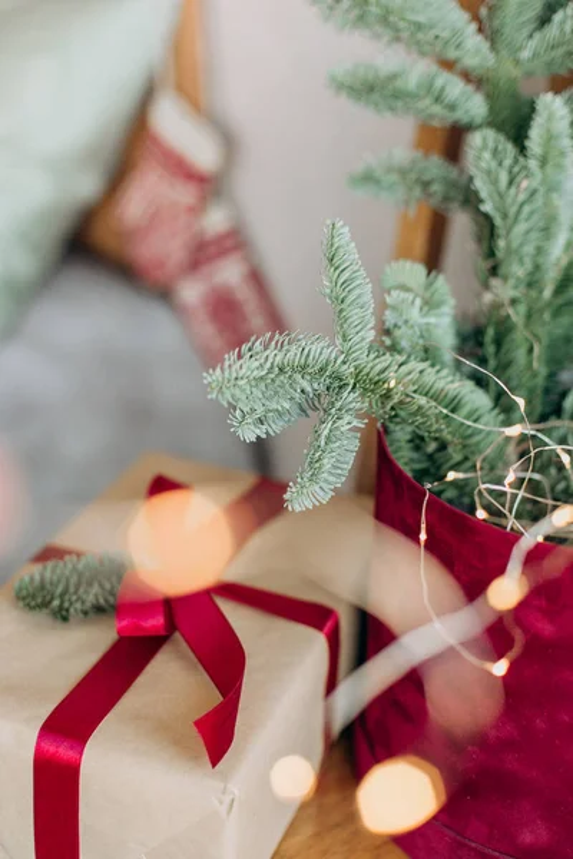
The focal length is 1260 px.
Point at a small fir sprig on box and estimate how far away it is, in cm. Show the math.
Pixel: (73, 586)
Endpoints: (15, 596), (125, 573)
Apparent size = √((125 − 15)² + (596 − 573)²) = 112 px
Physical size ≈ 7.3 cm
Distance from the camera = focal length × physical size ÷ apparent size = 1260 × 7.3 ÷ 112 = 82.1 cm
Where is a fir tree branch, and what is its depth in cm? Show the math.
Pixel: (507, 204)
Endpoints: (489, 129), (525, 284)
Apparent size = √((525 − 489)² + (284 − 129)²) = 159 px
Physical size ≈ 9.4 cm
Distance from the camera = focal length × physical size ÷ apparent size = 1260 × 9.4 ÷ 159 = 74.5 cm
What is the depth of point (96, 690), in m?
0.748
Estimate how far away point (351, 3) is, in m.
0.730
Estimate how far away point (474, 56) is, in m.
0.753
